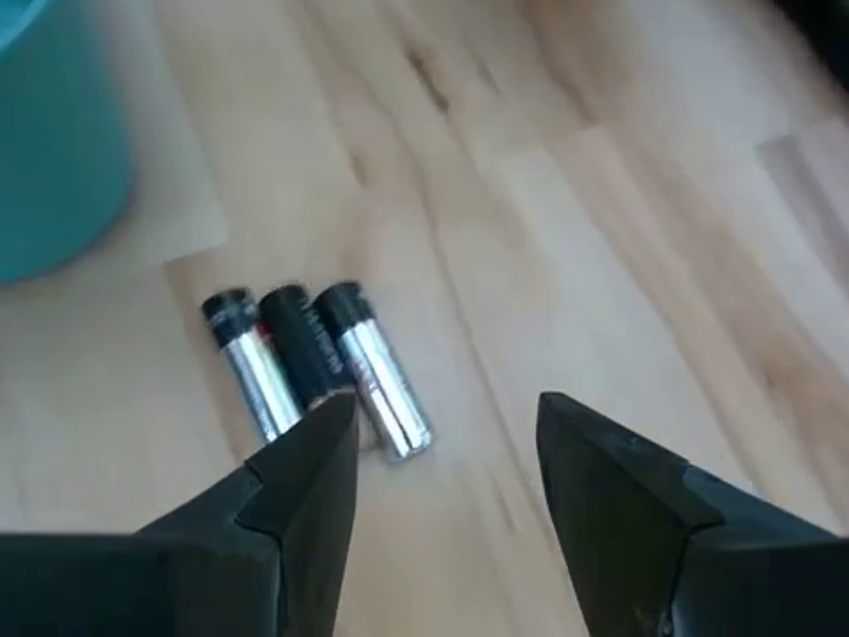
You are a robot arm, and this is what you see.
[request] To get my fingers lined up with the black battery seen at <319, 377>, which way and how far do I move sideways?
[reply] Left: 2.9 cm.
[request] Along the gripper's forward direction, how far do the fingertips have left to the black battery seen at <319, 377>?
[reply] Approximately 3.8 cm.
